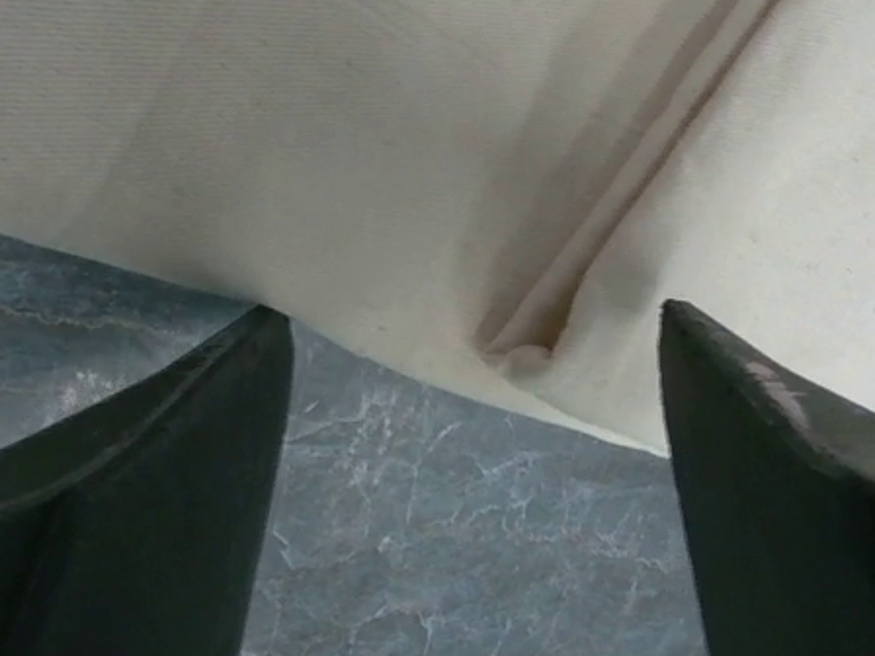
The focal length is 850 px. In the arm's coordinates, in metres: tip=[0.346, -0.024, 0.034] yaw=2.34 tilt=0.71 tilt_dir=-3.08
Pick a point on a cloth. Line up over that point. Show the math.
Cloth: at (459, 45)
Where the gripper would land: (417, 275)
Offset right in the picture ≈ 0.009 m
Offset up in the picture ≈ 0.045 m
Picture right, in the arm's axes = (cos(yaw), sin(yaw)) = (cos(2.34), sin(2.34)) = (-0.696, 0.718)
Picture up, in the arm's axes = (-sin(yaw), cos(yaw)) = (-0.718, -0.696)
Move = offset right · picture right + offset up · picture up = 0.009 · (-0.696, 0.718) + 0.045 · (-0.718, -0.696) = (-0.039, -0.025) m
New position = tip + move = (0.346, -0.024) + (-0.039, -0.025) = (0.307, -0.049) m
Length of the move = √((-0.039)² + (-0.025)²) = 0.046 m
Lined up before the move (within 0.02 m)? 0.046 ≥ 0.02, so no
